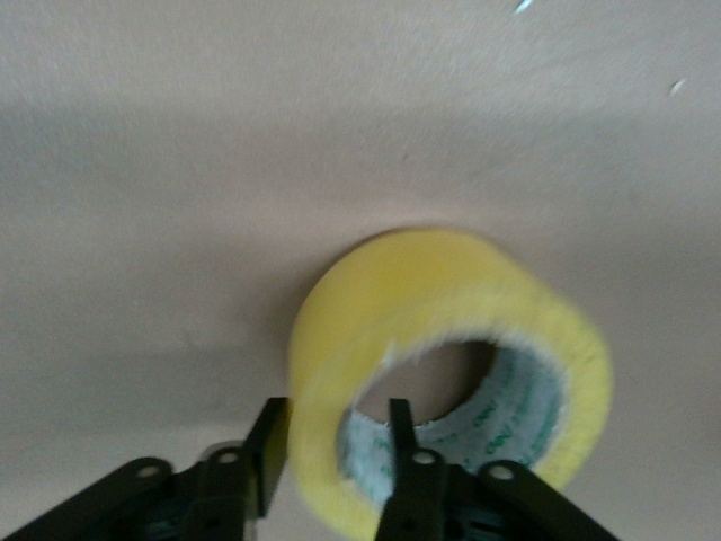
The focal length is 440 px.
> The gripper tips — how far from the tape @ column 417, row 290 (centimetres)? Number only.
7.5
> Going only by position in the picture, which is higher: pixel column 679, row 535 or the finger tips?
the finger tips
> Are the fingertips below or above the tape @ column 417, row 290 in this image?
below
